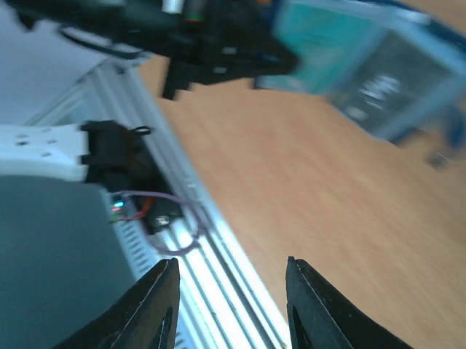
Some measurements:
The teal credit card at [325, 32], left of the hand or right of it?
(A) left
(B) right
(B)

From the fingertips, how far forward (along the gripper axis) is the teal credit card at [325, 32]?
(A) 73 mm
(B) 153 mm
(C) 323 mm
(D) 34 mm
(B)

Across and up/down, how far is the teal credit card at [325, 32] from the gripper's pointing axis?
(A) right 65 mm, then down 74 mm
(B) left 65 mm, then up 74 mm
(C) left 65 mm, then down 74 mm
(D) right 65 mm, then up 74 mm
(D)

